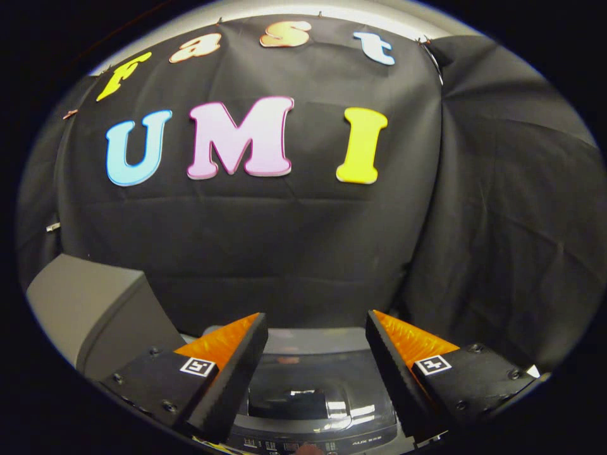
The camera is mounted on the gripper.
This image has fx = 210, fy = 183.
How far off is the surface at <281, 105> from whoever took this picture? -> 22.0 in.
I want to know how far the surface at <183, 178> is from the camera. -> 23.7 in.
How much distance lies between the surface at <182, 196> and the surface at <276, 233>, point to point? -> 14.4 in.
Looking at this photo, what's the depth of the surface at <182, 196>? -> 24.5 in.
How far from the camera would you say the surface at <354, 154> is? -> 25.2 in.
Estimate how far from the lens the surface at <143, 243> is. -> 25.4 in.
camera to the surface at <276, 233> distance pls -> 27.7 in.
